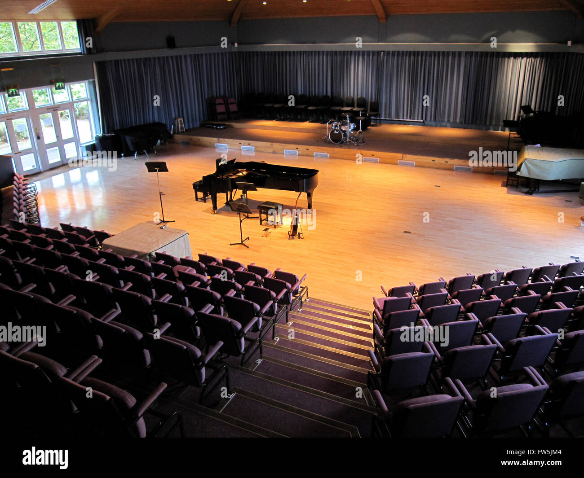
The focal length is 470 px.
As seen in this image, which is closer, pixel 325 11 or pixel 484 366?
pixel 484 366

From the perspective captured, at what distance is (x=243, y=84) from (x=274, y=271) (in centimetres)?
1675

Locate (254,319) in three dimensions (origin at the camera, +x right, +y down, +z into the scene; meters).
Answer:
(-0.41, 0.88, 5.13)

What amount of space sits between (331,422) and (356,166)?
11.6m

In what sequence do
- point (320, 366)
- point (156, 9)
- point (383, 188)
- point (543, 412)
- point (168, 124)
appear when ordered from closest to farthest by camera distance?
point (543, 412), point (320, 366), point (383, 188), point (156, 9), point (168, 124)

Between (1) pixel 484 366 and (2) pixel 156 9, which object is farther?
(2) pixel 156 9

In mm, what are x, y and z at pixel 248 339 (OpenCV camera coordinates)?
(-485, 1127, 5273)

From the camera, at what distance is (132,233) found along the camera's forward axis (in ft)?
26.0

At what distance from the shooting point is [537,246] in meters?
9.08

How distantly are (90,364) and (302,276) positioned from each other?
3979mm

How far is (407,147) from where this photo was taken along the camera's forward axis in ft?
51.4

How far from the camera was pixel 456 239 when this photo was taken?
9.48 m

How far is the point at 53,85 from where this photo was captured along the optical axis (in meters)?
14.4

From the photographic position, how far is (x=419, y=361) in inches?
156

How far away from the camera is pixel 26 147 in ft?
46.1

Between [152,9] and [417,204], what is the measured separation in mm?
11132

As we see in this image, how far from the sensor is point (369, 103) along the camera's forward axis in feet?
63.0

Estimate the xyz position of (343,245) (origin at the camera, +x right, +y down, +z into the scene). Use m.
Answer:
(1.03, 0.13, 9.35)

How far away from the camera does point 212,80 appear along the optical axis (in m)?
20.2

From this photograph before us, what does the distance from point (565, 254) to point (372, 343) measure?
506cm

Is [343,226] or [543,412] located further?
[343,226]

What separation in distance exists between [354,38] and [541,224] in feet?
38.9

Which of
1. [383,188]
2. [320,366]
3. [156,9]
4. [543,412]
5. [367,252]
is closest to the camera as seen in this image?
[543,412]
